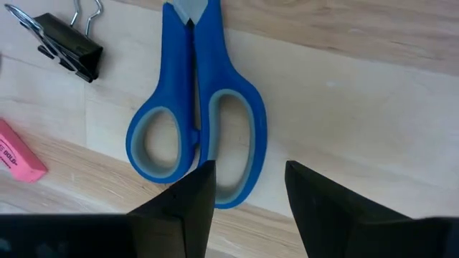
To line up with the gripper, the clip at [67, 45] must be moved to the right in this image.
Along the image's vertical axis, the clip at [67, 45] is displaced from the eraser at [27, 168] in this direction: up.
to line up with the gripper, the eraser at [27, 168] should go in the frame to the right.
